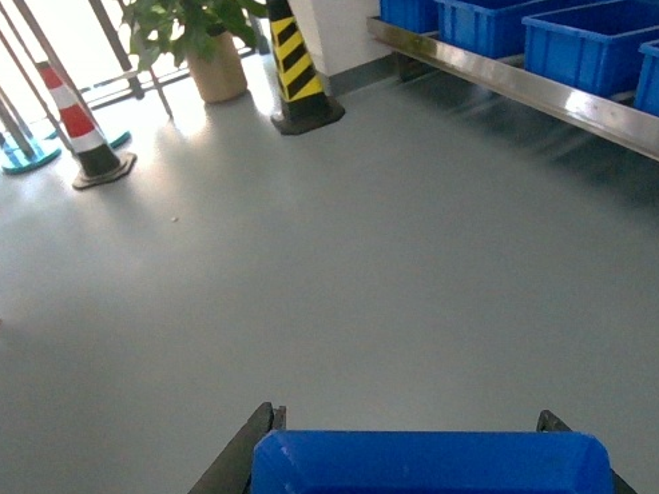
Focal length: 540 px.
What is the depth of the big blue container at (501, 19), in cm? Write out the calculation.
Actual size ≈ 56.4 cm
Edge pixels: (440, 32), (590, 1)
Size in pixels = √((590 - 440)² + (32 - 1)²) = 153 px
Depth = focal length · actual size / size in pixels = 540 · 56.4 / 153 = 199.1 cm
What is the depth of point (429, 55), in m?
2.205
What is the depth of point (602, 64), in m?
1.498
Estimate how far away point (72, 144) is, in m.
2.520
